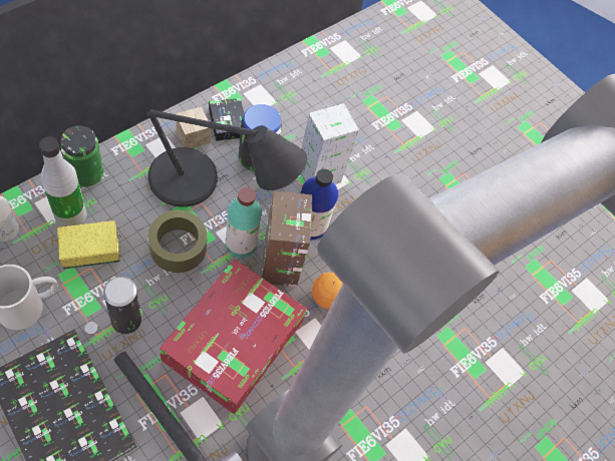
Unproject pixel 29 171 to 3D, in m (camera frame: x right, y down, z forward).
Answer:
(-0.690, -0.146, 1.700)

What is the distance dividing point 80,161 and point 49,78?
1.135ft

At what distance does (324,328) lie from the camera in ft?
2.327

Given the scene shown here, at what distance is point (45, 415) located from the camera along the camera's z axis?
1.114 meters

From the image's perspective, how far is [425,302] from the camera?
53.0 cm

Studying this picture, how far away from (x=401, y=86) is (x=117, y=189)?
2.225 feet

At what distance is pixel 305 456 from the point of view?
3.305ft

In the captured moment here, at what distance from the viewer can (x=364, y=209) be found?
1.821 feet

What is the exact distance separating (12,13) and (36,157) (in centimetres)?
44.9

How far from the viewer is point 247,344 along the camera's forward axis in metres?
1.174

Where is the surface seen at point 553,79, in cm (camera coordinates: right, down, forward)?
(57.7, -35.5, 166.6)

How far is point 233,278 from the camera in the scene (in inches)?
48.41

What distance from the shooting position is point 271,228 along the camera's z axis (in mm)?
1163

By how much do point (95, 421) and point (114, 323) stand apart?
0.164m

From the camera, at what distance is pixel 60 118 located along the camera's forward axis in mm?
1628

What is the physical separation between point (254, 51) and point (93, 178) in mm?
787

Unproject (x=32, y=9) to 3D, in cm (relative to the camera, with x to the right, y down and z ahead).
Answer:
(-53.6, -43.1, 133.4)

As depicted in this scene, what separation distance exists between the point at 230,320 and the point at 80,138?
0.437 meters
